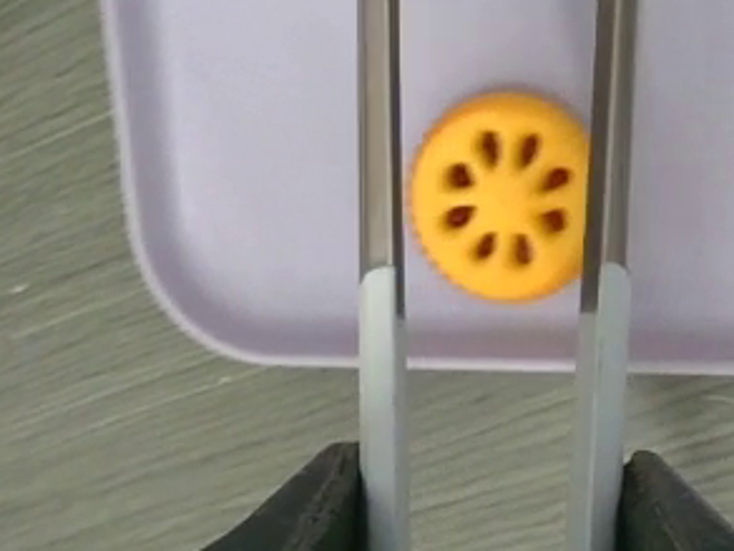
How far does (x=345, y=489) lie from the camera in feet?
0.406

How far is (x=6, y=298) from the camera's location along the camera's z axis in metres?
0.309

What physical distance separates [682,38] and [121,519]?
195 millimetres

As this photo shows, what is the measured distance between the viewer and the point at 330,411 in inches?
10.80

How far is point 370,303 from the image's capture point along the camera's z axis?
0.137 metres

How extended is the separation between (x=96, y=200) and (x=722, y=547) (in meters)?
0.223

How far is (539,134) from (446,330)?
0.051 meters

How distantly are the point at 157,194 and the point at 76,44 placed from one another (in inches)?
1.79

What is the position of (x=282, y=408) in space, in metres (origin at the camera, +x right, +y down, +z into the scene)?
(-0.020, 0.034, 0.280)

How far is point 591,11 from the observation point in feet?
0.750

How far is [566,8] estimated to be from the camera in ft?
0.761

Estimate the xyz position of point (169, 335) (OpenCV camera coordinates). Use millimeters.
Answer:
(-49, 16, 290)

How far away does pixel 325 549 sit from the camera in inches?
4.19

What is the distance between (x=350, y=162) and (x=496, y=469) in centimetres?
8.0

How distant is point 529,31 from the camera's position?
23.6 cm

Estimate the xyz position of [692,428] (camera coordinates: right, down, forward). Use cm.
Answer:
(7.4, 3.5, 23.8)

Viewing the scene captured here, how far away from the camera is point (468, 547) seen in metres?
0.265
